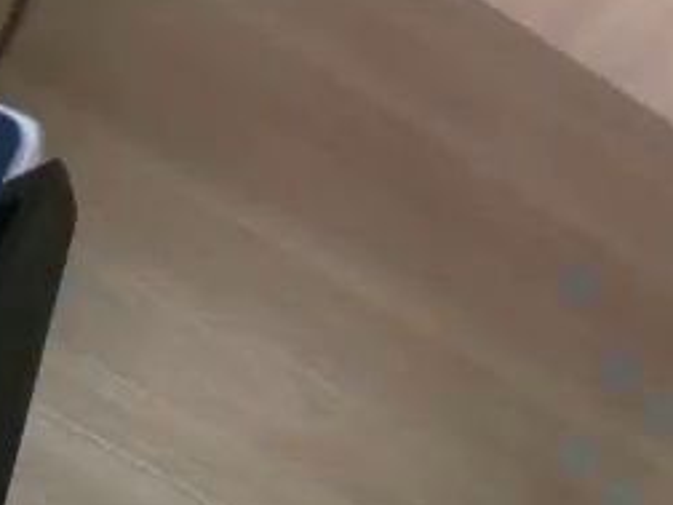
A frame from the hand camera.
distance from camera to the surface at column 204, row 62?
[A] 47.4 cm
[B] 86.3 cm
Answer: [A]
I'd like to know which is nearer the camera: the surface at column 94, row 498 or the surface at column 476, row 92.
[A] the surface at column 94, row 498
[B] the surface at column 476, row 92
Answer: [A]
If I'm looking through this camera, how far away is the surface at column 586, row 225?
[A] 102.9 cm
[B] 54.1 cm
Answer: [B]
How far off is the surface at column 532, row 372 from whoever took this picture?
[A] 48.0 cm
[B] 30.6 cm
Answer: [A]
What's the as-the-crow-flies distance from the surface at column 204, row 62 to the surface at column 532, row 372?
[A] 24.8 cm
[B] 53.2 cm
Answer: [A]
